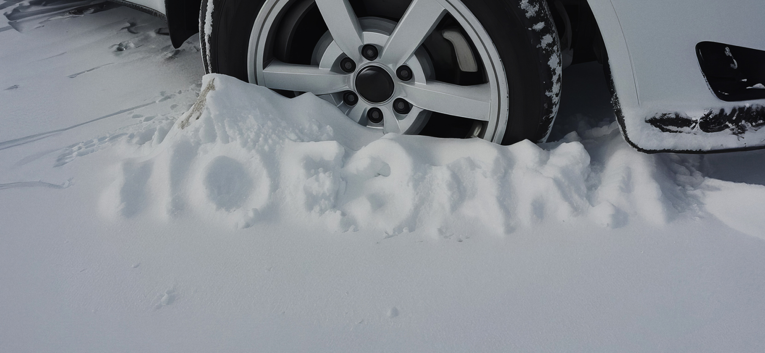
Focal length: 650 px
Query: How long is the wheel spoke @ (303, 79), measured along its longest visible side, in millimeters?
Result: Approx. 150 mm
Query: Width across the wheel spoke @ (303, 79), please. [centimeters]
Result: Approx. 4.6 cm
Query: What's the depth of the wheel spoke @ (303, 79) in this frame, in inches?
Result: Approx. 45.1 in
